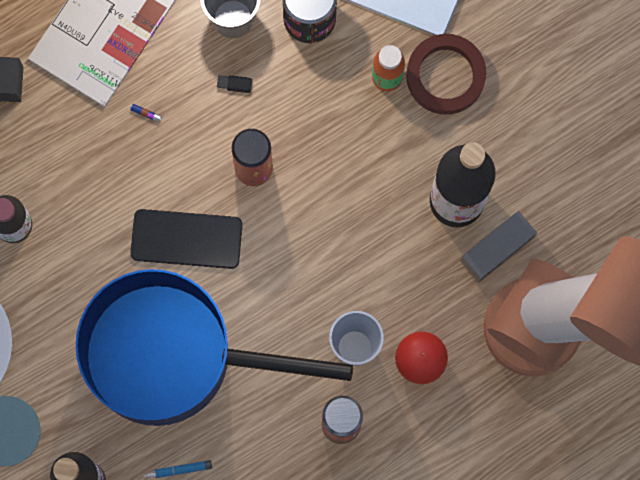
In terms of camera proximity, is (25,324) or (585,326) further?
(25,324)

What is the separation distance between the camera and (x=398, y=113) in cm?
305.1

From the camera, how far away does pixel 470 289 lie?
9.871 ft

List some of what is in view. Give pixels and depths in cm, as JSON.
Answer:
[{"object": "bottle", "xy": [388, 68], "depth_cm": 295.8}, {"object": "phone", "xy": [186, 238], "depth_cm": 301.1}]

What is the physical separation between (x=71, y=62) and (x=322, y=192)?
394mm

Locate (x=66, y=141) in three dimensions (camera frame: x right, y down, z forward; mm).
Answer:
(-352, -137, 3042)

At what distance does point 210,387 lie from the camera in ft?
9.774

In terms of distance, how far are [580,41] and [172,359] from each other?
0.722m

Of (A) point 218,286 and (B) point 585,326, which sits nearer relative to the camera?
(B) point 585,326

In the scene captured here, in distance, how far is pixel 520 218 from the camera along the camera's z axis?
298.6 centimetres

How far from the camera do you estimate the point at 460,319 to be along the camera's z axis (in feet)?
9.847

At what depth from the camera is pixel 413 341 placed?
9.630 ft

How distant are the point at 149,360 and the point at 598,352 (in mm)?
613

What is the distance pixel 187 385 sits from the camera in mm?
2979

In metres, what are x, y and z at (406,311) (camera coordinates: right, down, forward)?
(0.119, 0.098, 3.003)

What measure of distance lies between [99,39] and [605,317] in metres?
0.957

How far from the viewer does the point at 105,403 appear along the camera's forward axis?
9.394 feet

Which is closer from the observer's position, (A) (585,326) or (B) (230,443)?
(A) (585,326)
